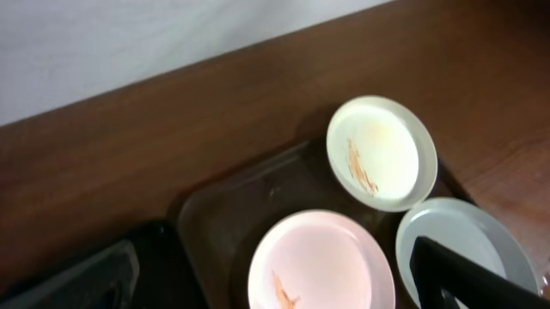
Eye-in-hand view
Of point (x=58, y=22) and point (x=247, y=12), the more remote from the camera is point (x=247, y=12).
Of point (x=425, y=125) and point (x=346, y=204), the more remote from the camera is point (x=425, y=125).
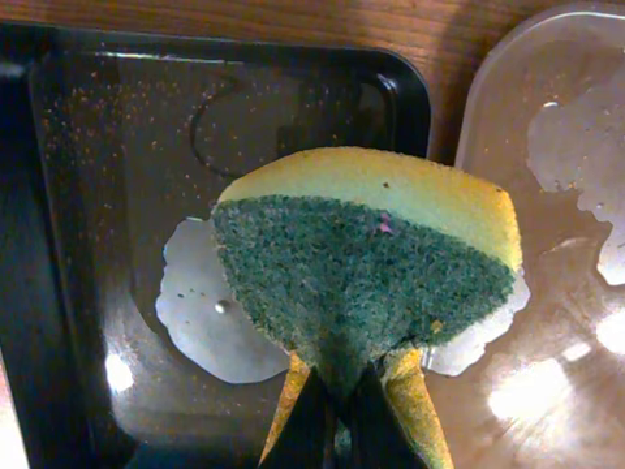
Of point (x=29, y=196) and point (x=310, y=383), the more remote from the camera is point (x=29, y=196).
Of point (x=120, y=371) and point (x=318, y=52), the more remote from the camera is point (x=120, y=371).
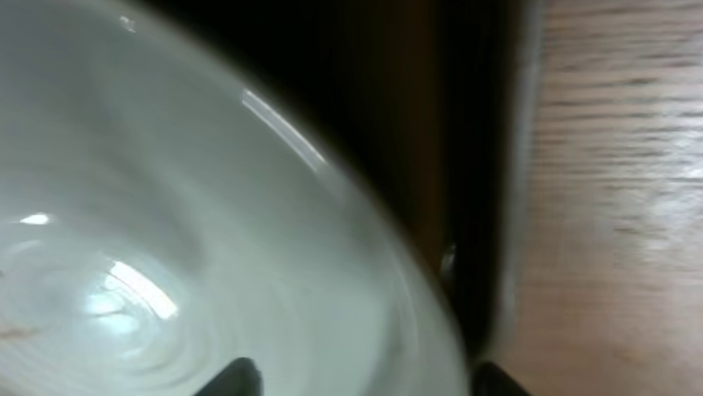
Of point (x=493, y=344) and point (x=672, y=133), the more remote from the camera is point (x=493, y=344).
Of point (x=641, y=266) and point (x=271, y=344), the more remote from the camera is point (x=271, y=344).
